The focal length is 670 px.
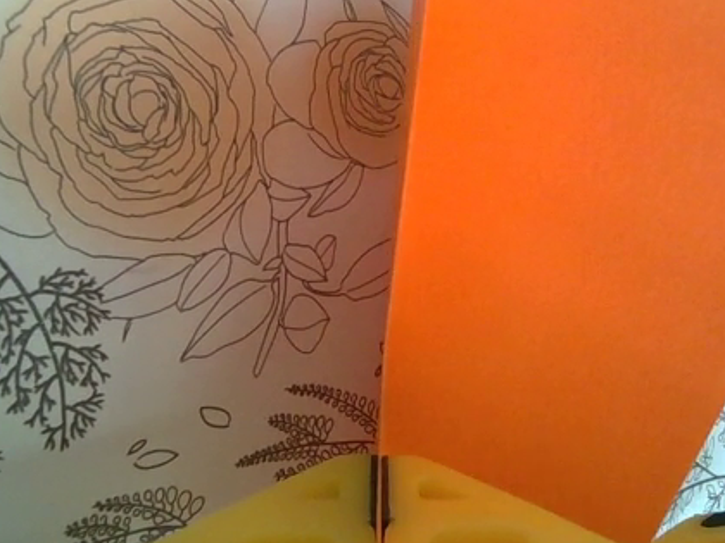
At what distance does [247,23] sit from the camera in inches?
4.00

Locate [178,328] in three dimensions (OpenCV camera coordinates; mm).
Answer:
(-27, 8, 98)

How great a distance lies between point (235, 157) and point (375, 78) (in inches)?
1.26

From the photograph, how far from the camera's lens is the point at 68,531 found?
90 mm

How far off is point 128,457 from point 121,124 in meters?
0.046

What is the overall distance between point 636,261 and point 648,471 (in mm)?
38

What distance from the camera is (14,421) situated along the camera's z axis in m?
0.085

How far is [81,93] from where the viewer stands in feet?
0.286

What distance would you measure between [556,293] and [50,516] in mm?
77

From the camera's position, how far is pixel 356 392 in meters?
0.119

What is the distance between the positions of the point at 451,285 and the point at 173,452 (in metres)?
0.048

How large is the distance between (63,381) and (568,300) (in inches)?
2.88

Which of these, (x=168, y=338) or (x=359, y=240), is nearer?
(x=168, y=338)

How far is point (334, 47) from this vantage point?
11.2cm

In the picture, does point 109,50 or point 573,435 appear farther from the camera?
point 573,435

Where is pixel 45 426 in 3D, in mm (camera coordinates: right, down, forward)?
(-41, 20, 87)

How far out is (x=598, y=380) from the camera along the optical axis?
10.8 centimetres

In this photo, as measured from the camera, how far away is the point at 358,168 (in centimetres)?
11.7

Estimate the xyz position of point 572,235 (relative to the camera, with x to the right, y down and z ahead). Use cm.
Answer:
(3.1, -0.5, 10.0)

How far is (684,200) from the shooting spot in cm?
9.6

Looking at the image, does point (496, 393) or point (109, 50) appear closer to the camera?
point (109, 50)
